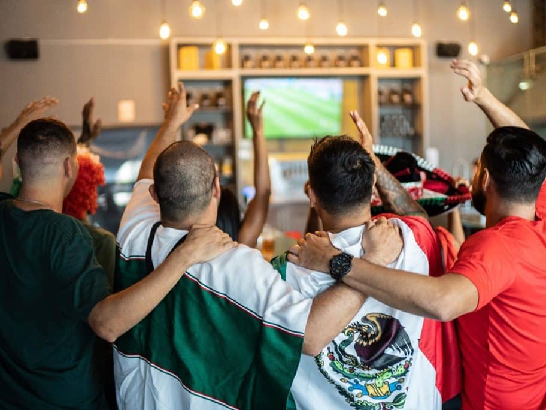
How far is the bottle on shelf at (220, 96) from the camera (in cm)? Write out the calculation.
Edges: (221, 88), (221, 107)
Real size ≈ 21.4 cm
Apparent size = 107 - 88 = 19 px
Focal length ≈ 590 px
Depth = focal length × real size / apparent size = 590 × 21.4 / 19 = 664.5 cm
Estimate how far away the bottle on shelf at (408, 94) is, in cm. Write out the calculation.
Edges: (407, 83), (408, 105)
Real size ≈ 26.5 cm
Apparent size = √((408 - 407)² + (105 - 83)²) = 22 px
Depth = focal length × real size / apparent size = 590 × 26.5 / 22 = 710.7 cm
